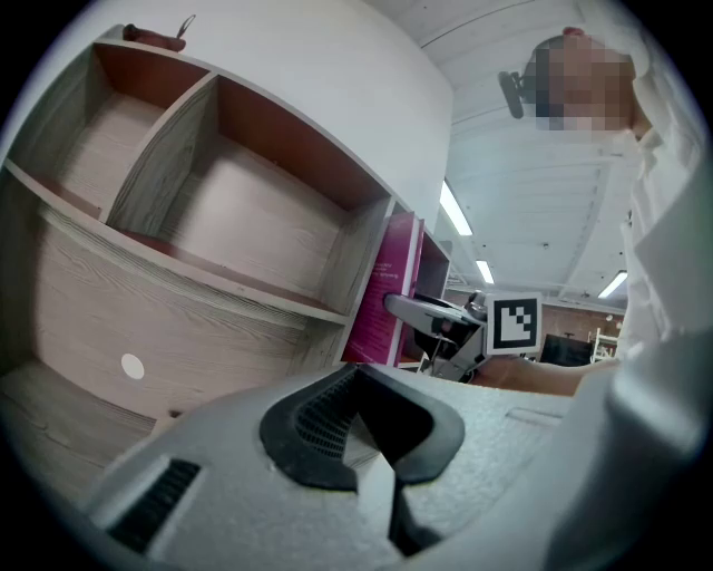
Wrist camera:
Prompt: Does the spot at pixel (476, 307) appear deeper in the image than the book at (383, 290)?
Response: Nope

